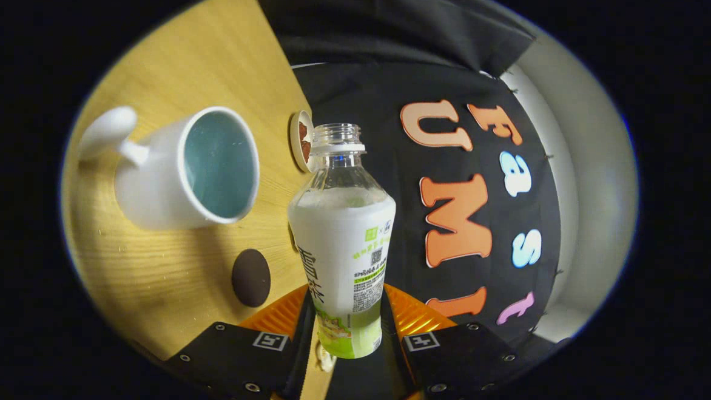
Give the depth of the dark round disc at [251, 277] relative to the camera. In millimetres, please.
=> Estimated at 187 mm.
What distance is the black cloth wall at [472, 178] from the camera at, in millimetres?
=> The depth is 577 mm.
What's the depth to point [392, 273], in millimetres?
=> That's 523 mm.
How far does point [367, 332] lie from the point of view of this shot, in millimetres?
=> That's 113 mm.
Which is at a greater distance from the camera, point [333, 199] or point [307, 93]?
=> The farther one is point [307, 93].
